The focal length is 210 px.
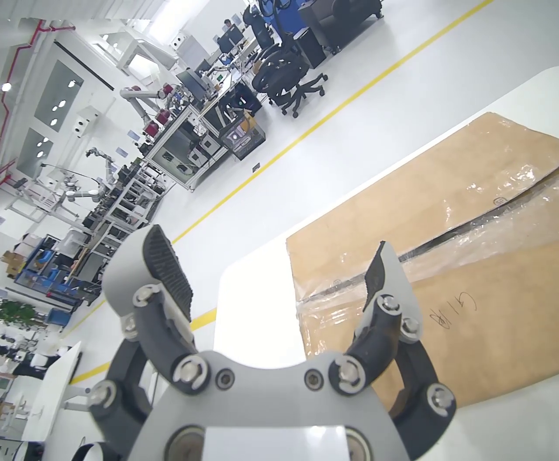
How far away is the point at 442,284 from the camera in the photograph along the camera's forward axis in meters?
0.183

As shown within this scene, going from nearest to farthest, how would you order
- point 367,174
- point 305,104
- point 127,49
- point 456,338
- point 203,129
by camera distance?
1. point 456,338
2. point 367,174
3. point 305,104
4. point 203,129
5. point 127,49

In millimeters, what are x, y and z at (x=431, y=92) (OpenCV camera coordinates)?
(1064, -938, 1314)

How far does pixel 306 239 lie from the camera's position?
322 mm

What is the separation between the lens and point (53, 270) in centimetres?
407.6

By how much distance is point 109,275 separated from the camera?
0.087 m

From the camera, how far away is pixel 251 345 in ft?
1.586

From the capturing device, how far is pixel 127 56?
4698 millimetres

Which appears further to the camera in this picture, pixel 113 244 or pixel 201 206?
pixel 113 244

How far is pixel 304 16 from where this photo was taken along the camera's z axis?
2.516m

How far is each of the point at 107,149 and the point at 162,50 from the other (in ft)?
8.780

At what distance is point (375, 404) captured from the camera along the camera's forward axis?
0.055 m

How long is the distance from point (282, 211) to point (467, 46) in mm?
1781

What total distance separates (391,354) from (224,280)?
25.76 inches

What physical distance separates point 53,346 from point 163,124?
5.074 m

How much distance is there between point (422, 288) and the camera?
193mm

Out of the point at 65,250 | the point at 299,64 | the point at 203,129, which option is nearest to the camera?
the point at 299,64

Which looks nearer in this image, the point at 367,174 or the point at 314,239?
the point at 314,239

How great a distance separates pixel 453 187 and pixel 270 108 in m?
3.514

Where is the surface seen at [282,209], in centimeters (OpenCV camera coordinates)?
(8.4, -18.5, 170.8)

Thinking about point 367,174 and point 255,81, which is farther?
point 255,81

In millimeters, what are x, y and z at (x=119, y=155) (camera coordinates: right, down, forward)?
(-3867, -1929, 5092)

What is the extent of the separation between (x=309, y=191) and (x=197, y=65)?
5.136m
